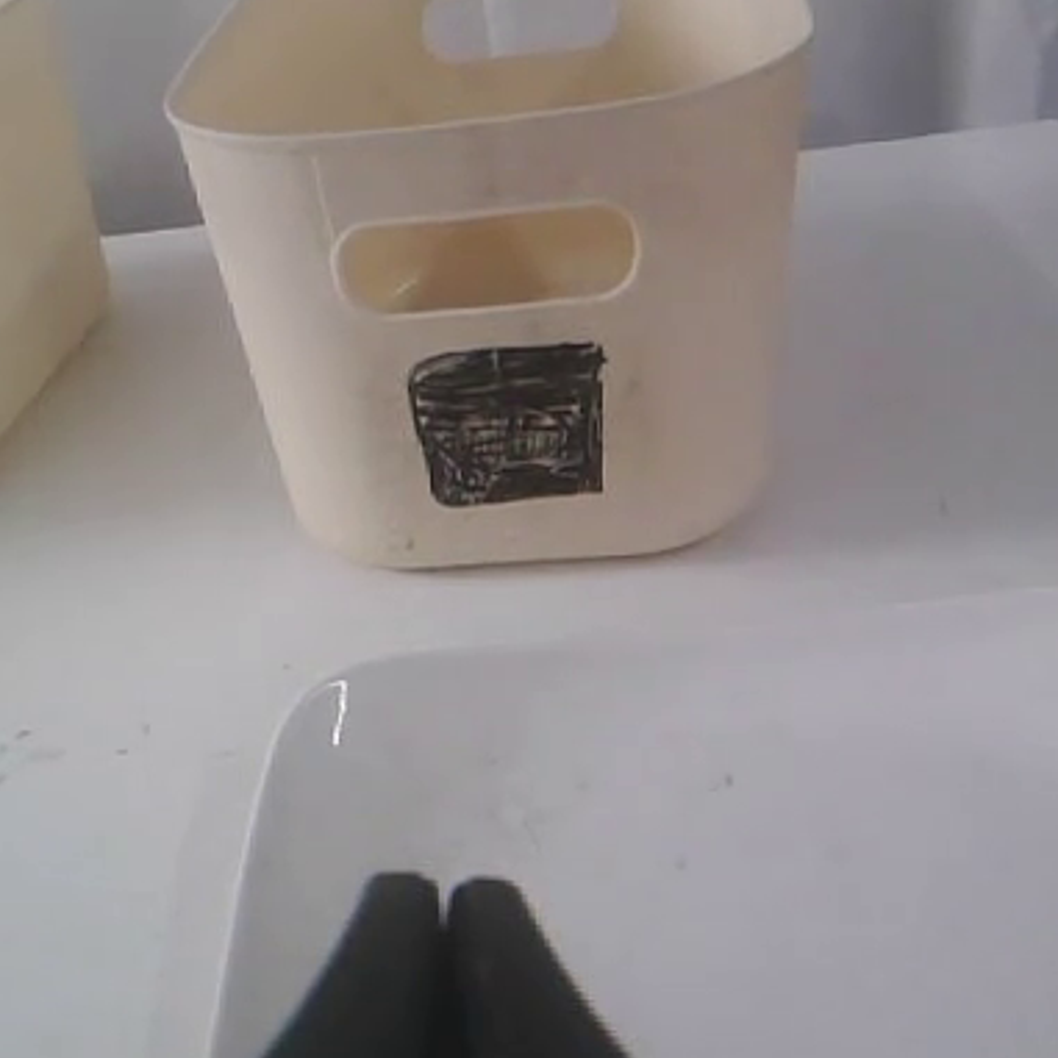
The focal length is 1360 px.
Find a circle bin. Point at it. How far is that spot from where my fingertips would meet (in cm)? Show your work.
Where the fingertips would meet: at (429, 961), depth ≈ 12.0 cm
Circle bin: at (504, 270), depth ≈ 59.2 cm
Forward = object depth − fingertip depth = 59.2 − 12.0 = 47.2 cm
Right of the fingertips ≈ 3.0 cm
Down from the fingertips ≈ -17.3 cm
Total distance = √(forward² + right² + down²) = √(47.2² + 3.0² + (-17.3)²) = 50.4 cm
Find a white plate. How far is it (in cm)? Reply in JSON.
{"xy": [942, 895], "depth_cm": 32.1}
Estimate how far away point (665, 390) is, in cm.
39.2
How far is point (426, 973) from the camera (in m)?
0.096
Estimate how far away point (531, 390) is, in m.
0.393
